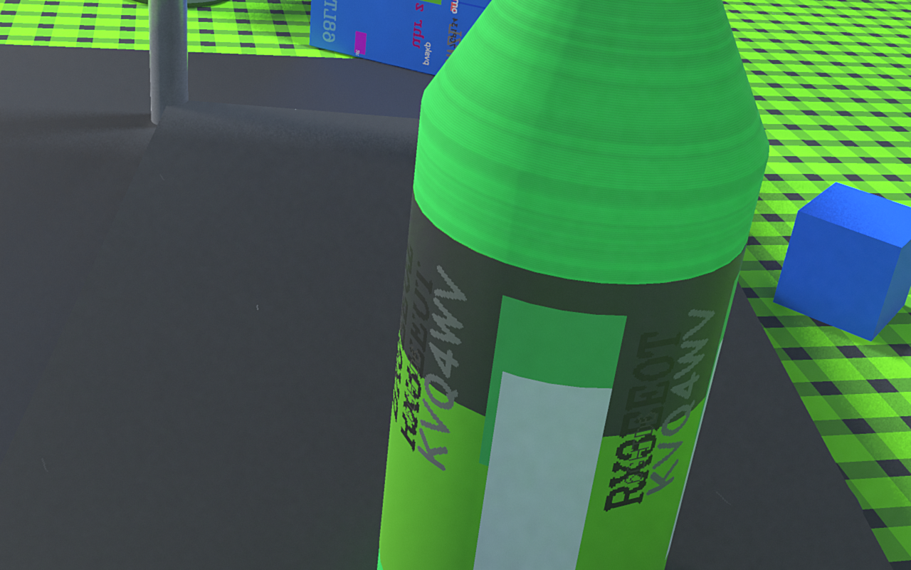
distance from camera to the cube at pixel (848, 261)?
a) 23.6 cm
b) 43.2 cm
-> b)
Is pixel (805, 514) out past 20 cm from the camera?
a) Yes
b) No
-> a)
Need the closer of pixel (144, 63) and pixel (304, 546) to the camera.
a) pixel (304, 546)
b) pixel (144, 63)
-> a)
